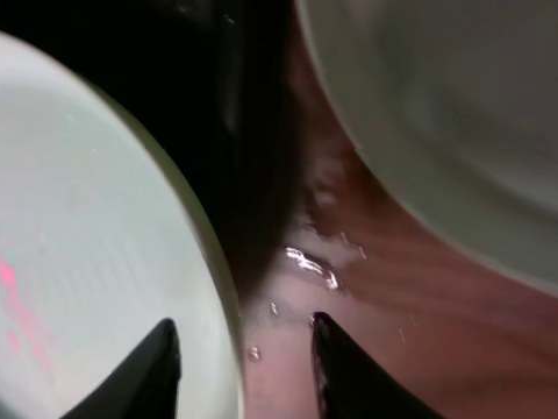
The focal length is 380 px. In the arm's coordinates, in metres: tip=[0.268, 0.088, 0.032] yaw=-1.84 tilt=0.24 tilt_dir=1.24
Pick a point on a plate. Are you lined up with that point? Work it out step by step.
Plate: pixel (43, 246)
Spot straight below the gripper: (266, 253)
Error right in the picture ~ -0.085 m
Error up in the picture ~ -0.003 m
Picture right, in the arm's axes = (cos(yaw), sin(yaw)) = (cos(-1.84), sin(-1.84)) = (-0.266, -0.964)
Picture up, in the arm's axes = (-sin(yaw), cos(yaw)) = (0.964, -0.266)
Move = error right * picture right + error up * picture up = -0.085 * (-0.266, -0.964) + (-0.003) * (0.964, -0.266) = (0.020, 0.083) m
Target = tip + move = (0.268, 0.088) + (0.020, 0.083) = (0.288, 0.171) m
Distance to move = sqrt(0.020**2 + 0.083**2) = 0.085 m
Lined up (within 0.02 m)? 0.085 >= 0.02, so no
